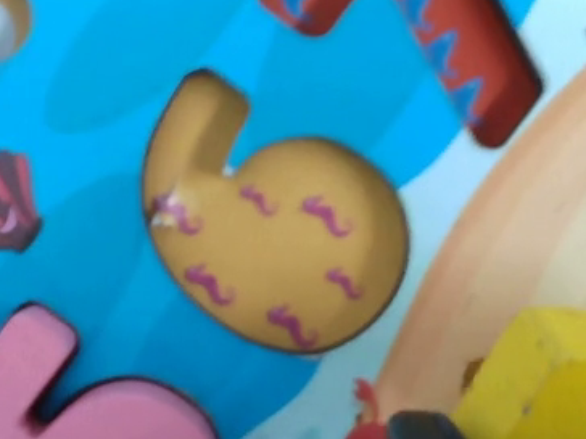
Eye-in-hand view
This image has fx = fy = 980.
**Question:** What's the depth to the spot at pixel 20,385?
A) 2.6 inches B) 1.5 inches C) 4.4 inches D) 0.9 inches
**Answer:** C

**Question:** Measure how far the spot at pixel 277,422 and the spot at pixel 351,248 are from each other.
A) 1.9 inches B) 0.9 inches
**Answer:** B

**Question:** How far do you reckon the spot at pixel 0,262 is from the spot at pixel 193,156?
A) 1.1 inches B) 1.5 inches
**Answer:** A

